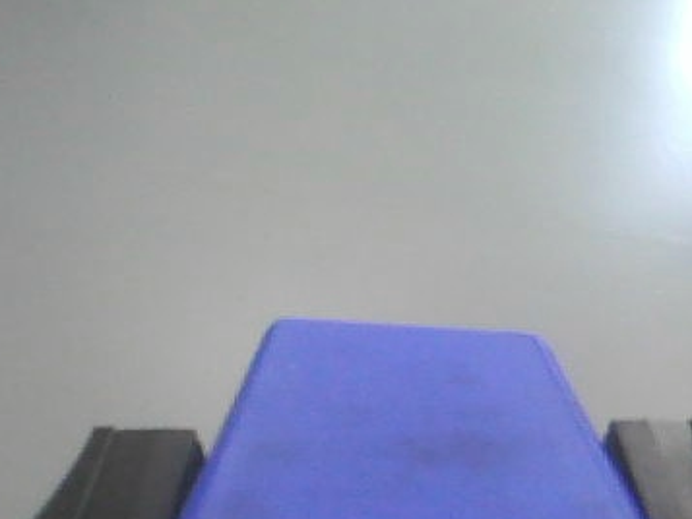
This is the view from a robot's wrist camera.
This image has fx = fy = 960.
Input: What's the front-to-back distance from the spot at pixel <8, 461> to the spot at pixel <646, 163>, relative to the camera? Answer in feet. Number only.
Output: 1.6
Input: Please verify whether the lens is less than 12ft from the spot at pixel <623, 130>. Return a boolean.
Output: True
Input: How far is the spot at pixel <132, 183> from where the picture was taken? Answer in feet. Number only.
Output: 5.5
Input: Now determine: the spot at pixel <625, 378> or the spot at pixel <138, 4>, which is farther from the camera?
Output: spot at pixel <138, 4>
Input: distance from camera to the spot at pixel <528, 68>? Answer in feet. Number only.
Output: 6.5
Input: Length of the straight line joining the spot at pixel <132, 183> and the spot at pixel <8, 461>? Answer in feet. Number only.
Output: 1.9
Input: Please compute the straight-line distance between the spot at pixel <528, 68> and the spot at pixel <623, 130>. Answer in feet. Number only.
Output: 0.9
